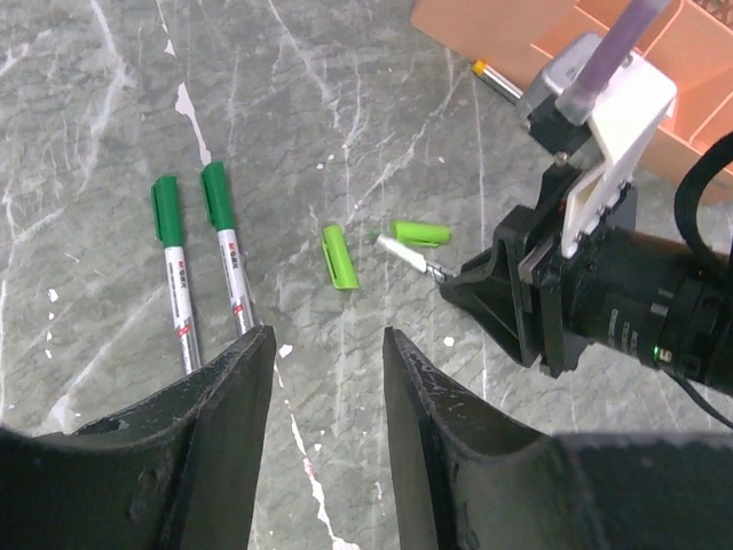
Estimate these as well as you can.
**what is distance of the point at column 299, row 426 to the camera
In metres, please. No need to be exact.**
0.29 m

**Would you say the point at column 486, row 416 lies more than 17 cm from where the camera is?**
No

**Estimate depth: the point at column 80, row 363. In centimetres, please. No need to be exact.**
25 cm

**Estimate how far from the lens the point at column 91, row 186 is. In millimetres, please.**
272 mm

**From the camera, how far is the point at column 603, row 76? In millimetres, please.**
174 mm

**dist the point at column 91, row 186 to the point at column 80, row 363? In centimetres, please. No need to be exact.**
10 cm

